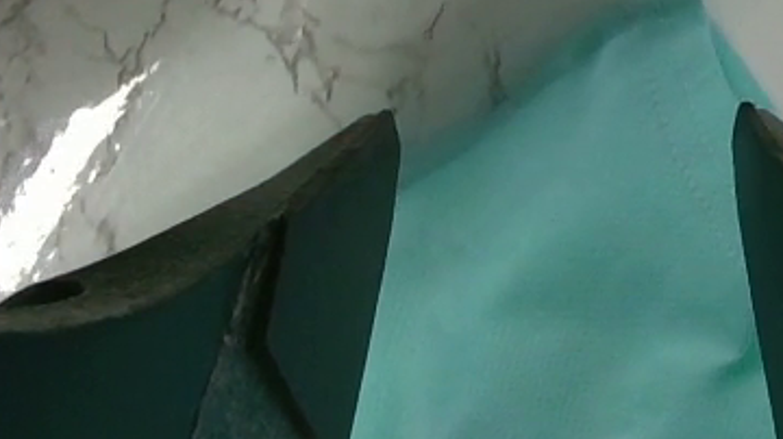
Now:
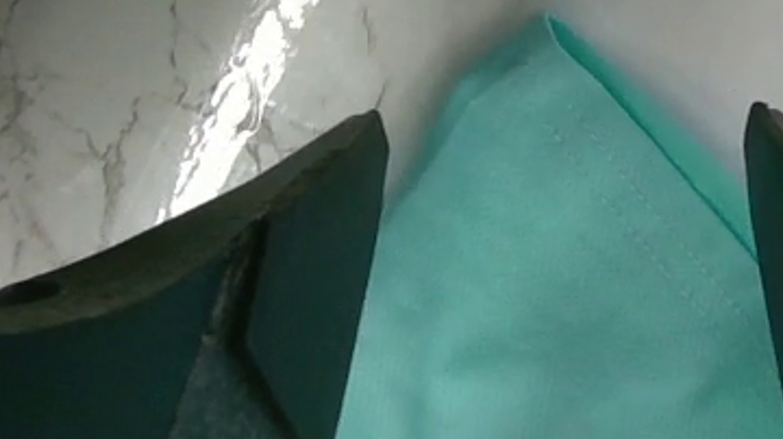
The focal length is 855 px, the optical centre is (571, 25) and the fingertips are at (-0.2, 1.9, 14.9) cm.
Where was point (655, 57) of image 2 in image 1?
out of view
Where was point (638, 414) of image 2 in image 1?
[671, 379]
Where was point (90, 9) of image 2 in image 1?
out of view
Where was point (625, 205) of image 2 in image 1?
[692, 158]
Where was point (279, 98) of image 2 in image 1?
[326, 11]
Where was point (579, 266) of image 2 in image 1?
[635, 220]
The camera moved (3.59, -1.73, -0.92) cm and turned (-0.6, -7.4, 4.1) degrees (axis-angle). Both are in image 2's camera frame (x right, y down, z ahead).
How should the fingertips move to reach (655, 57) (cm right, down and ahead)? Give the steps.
Same point in image 1: out of view, so can't triangulate
Depth ≈ 18.4 cm
Right of the camera = (x - centre x) * depth / focal length = (655 - 571) * 18.4 / 855 = 1.8 cm
Down from the camera = (y - centre y) * depth / focal length = (57 - 25) * 18.4 / 855 = 0.7 cm
From the fingertips = (right, down, depth) - fingertips = (1.8, 0.7, 18.4) - (-0.2, 1.9, 14.9) = (2.0, -1.2, 3.5) cm
Is that point where the fingertips would close? no
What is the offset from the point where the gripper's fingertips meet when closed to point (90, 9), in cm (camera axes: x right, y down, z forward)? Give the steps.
Same point in image 1: out of view, so can't triangulate
Depth ≈ 17.2 cm
Right of the camera = (x - centre x) * depth / focal length = (90 - 571) * 17.2 / 855 = -9.7 cm
Down from the camera = (y - centre y) * depth / focal length = (9 - 25) * 17.2 / 855 = -0.3 cm
From the fingertips = (right, down, depth) - fingertips = (-9.7, -0.3, 17.2) - (-0.2, 1.9, 14.9) = (-9.5, -2.2, 2.3) cm
Is that point where the fingertips would close? no
